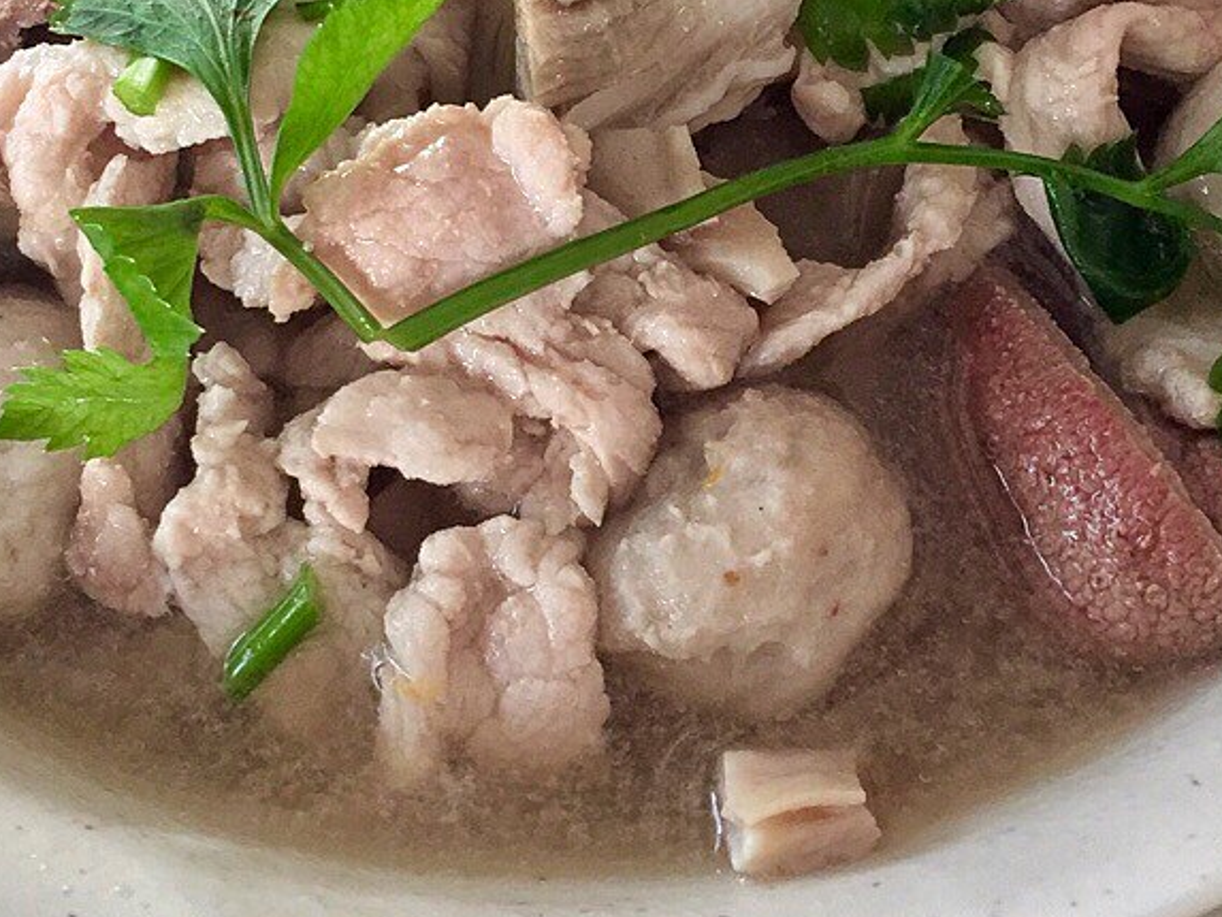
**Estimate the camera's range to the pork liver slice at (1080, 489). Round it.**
Looks like 11 inches.

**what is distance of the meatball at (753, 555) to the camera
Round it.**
The depth is 11 inches.

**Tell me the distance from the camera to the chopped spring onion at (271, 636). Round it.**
Depth: 11 inches.

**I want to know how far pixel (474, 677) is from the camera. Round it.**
The depth is 11 inches.

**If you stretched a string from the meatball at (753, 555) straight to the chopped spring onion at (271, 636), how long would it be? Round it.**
2 inches or so.

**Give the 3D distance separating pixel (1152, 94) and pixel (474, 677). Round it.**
roughly 4 inches

